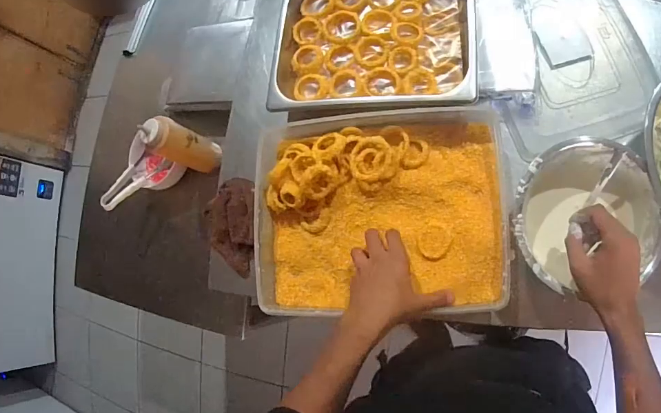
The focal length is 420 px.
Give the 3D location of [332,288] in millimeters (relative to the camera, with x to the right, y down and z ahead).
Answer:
(2, 122, 632)

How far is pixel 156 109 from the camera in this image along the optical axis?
34.88 inches

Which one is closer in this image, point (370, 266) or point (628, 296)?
point (628, 296)

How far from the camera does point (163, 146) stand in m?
0.67

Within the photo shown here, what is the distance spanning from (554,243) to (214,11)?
2.882ft

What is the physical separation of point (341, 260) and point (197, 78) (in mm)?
504

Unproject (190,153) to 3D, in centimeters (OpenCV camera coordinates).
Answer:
(-26.9, -10.2, 76.8)

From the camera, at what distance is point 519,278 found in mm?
556

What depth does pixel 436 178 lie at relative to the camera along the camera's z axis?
0.60 meters

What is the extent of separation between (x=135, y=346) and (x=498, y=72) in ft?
6.16

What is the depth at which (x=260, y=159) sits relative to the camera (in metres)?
0.64

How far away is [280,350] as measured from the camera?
156.2 centimetres

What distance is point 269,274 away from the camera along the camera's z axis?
64.9 centimetres

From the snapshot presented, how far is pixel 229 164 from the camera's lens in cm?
73.1

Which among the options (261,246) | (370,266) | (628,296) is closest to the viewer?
(628,296)

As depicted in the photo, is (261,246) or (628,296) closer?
(628,296)

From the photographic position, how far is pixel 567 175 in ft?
1.70

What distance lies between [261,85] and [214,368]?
136.1 cm

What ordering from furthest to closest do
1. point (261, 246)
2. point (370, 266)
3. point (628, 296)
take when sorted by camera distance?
point (261, 246) → point (370, 266) → point (628, 296)

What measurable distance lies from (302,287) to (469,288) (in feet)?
0.83

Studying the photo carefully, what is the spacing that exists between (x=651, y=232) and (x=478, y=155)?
0.28m

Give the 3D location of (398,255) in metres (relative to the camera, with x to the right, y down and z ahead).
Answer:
(0.087, 0.062, 0.534)
